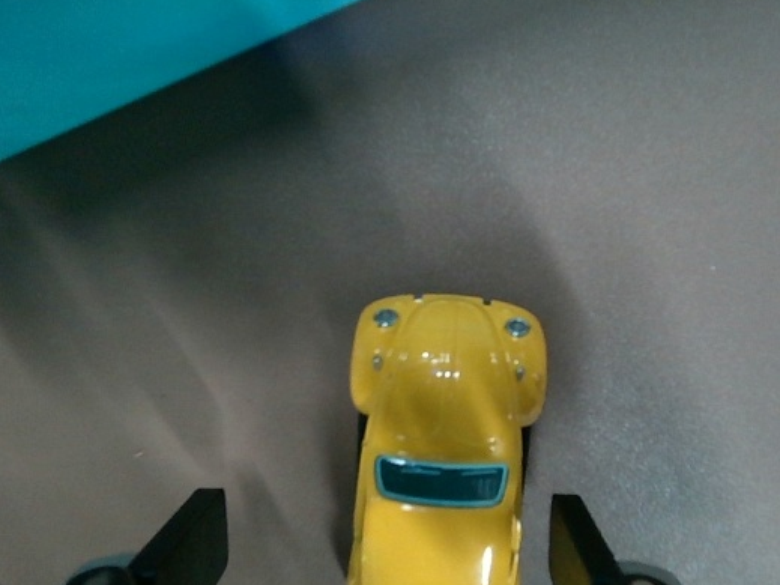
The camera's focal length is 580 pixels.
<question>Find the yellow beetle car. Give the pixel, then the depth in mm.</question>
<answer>(445, 391), 131 mm</answer>
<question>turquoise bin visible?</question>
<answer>Yes</answer>
